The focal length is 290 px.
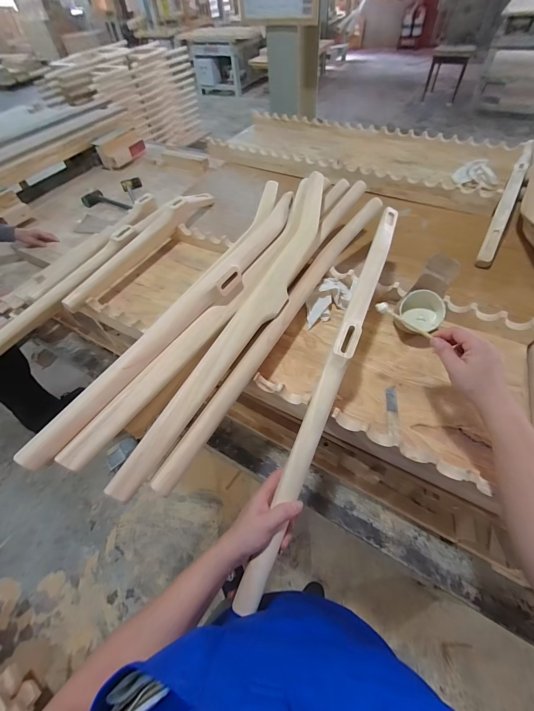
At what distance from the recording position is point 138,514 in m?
1.304

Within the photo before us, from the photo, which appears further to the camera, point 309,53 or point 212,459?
point 309,53

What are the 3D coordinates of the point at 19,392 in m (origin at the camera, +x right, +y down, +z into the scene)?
(-1.073, 0.161, 1.280)

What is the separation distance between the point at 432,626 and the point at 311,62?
2741mm

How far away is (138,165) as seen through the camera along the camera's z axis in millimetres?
1589

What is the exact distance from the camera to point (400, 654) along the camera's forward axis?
1.002 m

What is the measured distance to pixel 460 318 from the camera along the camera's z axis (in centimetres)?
58.0

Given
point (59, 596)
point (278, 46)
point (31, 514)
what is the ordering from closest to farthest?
1. point (59, 596)
2. point (31, 514)
3. point (278, 46)

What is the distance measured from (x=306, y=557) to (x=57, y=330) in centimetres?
124.3

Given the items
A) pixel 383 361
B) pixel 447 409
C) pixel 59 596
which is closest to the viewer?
pixel 447 409

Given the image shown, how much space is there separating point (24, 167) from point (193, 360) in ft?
5.607

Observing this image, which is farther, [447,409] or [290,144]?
[290,144]

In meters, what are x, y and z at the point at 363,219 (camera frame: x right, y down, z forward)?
(0.231, -0.326, 0.704)

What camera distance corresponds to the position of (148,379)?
0.464m

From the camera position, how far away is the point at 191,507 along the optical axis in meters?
1.297

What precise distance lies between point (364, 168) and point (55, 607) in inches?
76.02

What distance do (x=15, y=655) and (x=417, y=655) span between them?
1.393 meters

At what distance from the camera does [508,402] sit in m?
0.369

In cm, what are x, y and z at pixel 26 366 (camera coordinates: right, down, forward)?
(-104.7, 4.8, 128.2)

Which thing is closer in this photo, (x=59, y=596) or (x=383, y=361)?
(x=383, y=361)

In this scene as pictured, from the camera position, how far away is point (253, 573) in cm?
38.9

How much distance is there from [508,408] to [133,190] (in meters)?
1.655

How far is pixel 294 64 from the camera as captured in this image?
1.621m
